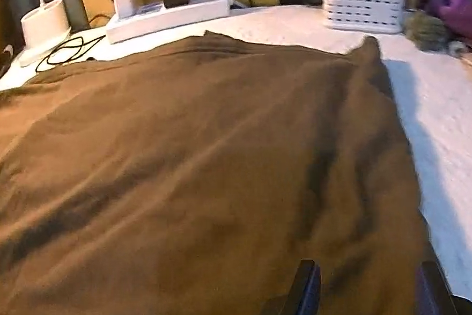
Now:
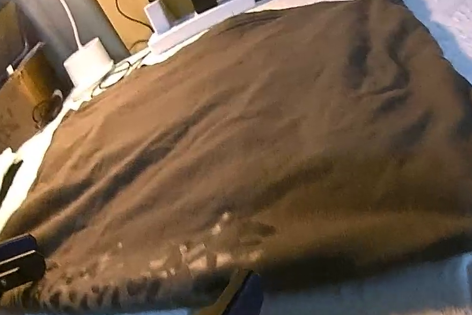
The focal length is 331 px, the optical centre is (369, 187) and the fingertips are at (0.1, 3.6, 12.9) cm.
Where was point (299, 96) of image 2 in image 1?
[237, 210]
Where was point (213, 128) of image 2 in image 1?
[133, 217]
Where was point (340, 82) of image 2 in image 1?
[289, 208]
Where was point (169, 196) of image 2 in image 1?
[78, 298]
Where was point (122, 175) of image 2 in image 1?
[33, 232]
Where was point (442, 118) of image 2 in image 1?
out of view
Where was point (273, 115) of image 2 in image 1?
[202, 233]
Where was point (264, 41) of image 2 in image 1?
[218, 88]
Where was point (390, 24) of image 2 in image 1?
[368, 124]
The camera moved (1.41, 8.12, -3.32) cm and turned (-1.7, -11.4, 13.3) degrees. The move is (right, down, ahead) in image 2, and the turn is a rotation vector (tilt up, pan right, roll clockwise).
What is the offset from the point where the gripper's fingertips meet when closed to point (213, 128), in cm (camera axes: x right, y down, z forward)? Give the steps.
Match in image 1: (133, 217)
Lens distortion: too large to triangulate
Estimated depth ≈ 21.3 cm
Right of the camera ≈ -11.0 cm
Down from the camera ≈ -4.2 cm
From the fingertips = (right, down, depth) - fingertips = (-11.0, -4.2, 21.3) - (0.1, 3.6, 12.9) = (-11.1, -7.8, 8.4) cm
If I closed now, would that point be between the fingertips? no
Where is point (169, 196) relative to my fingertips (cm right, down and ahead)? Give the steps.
Match in image 1: (78, 298)
Lens distortion: too large to triangulate
Estimated depth ≈ 18.2 cm
Right of the camera ≈ -12.7 cm
Down from the camera ≈ 0.6 cm
From the fingertips = (right, down, depth) - fingertips = (-12.7, 0.6, 18.2) - (0.1, 3.6, 12.9) = (-12.8, -3.0, 5.3) cm
If I closed now, would that point be between the fingertips? no
